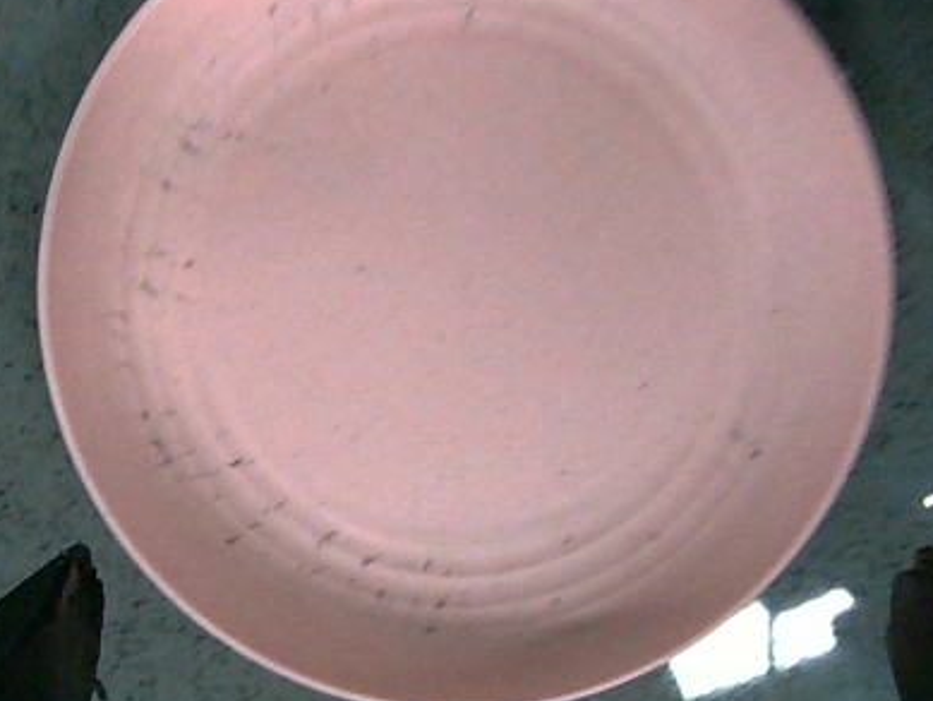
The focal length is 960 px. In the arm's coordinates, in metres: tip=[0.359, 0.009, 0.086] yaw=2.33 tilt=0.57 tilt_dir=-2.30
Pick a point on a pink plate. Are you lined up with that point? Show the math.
Pink plate: at (468, 253)
Spot straight below the gripper: (462, 480)
Gap right in the image ~ 0.000 m
Gap up in the image ~ 0.064 m
Image right, in the arm's axes = (cos(yaw), sin(yaw)) = (cos(2.33), sin(2.33)) = (-0.688, 0.725)
Image up, in the arm's axes = (-sin(yaw), cos(yaw)) = (-0.725, -0.688)
Move = gap right * image right + gap up * image up = 0.000 * (-0.688, 0.725) + 0.064 * (-0.725, -0.688) = (-0.046, -0.044) m
New position = tip + move = (0.359, 0.009) + (-0.046, -0.044) = (0.313, -0.035) m
Distance to move = sqrt((-0.046)**2 + (-0.044)**2) = 0.064 m
Lined up (within 0.02 m)? 0.064 >= 0.02, so no
